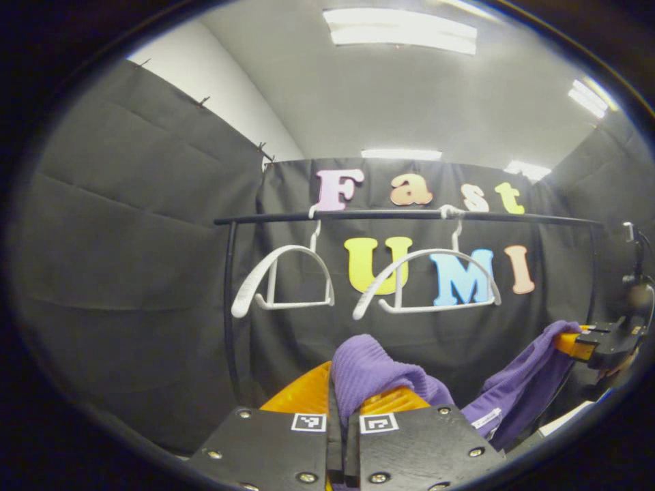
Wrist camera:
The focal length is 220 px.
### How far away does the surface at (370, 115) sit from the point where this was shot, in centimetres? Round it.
Somewhere near 226 cm.

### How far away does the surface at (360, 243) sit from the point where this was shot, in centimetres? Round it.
Somewhere near 109 cm.

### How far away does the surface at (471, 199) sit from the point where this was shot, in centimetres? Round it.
Somewhere near 98 cm.

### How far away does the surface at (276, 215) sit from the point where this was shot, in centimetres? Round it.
Somewhere near 43 cm.

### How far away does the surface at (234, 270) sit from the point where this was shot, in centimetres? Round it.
Somewhere near 106 cm.

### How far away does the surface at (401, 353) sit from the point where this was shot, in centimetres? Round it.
Somewhere near 80 cm.

